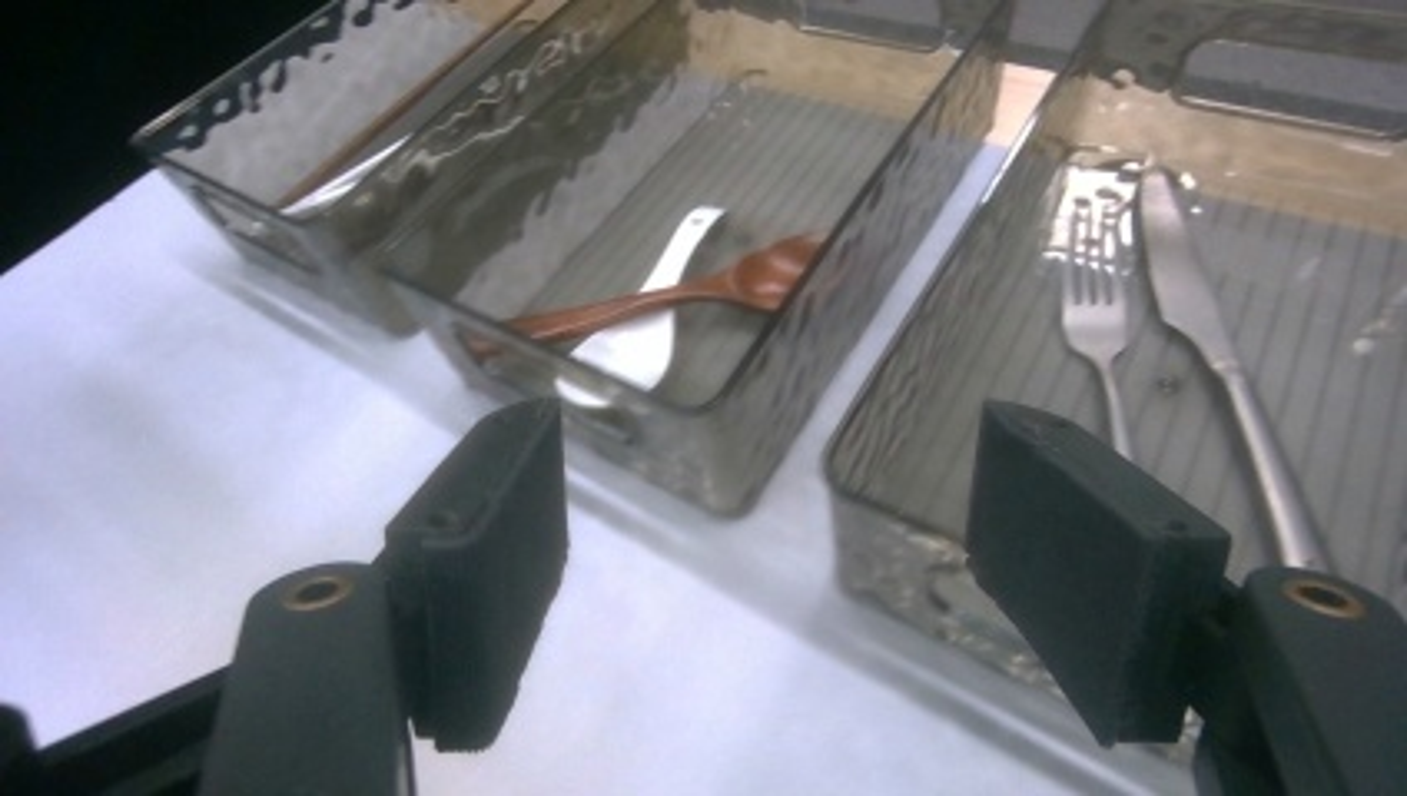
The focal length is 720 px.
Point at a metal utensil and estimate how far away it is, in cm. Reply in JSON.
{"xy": [628, 349], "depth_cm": 30.0}
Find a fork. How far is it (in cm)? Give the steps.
Location: (1093, 280)
Endpoints: (1063, 331), (1126, 329)
Span in the image = √((1126 - 1063)² + (331 - 329)²) = 63 px
Physical span ≈ 2.4 cm
Depth = focal length · physical span / span in the image = 720 · 2.4 / 63 = 27.4 cm
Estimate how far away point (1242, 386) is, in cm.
26.3
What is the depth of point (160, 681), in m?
0.269
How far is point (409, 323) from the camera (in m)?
0.348
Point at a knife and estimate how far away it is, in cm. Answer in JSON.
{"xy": [1186, 293], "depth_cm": 29.0}
